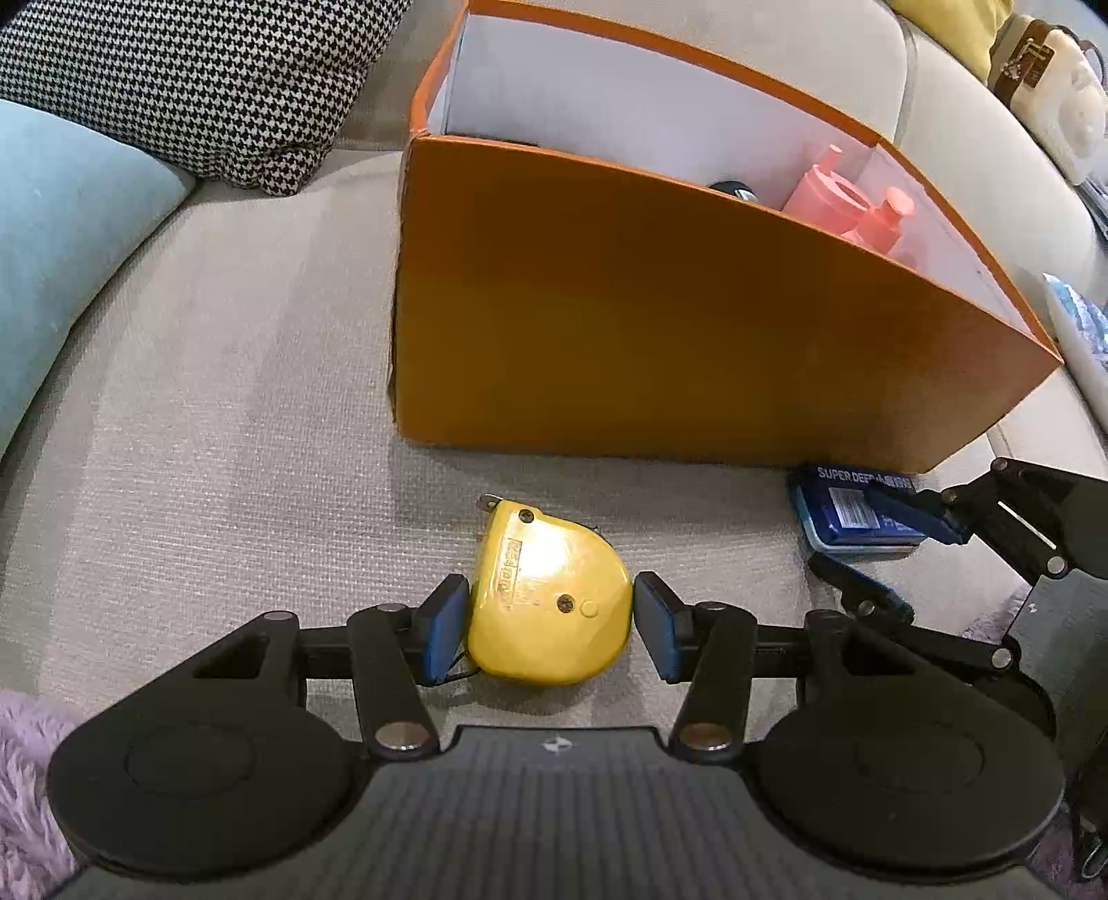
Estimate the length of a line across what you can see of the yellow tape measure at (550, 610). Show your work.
Real size ≈ 4.8 cm
Endpoints: (541, 685), (562, 518)
Size in the image = √((562 − 541)² + (685 − 518)²) = 168 px
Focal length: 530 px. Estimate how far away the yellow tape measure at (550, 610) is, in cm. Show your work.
Distance from the camera = focal length × real size ÷ size in the image = 530 × 4.8 ÷ 168 = 15.1 cm
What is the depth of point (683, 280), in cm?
12.6
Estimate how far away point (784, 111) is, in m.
0.250
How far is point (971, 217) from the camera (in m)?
0.445
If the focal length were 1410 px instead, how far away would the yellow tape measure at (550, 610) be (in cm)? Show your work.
Distance from the camera = focal length × real size ÷ size in the image = 1410 × 4.8 ÷ 168 = 40.3 cm
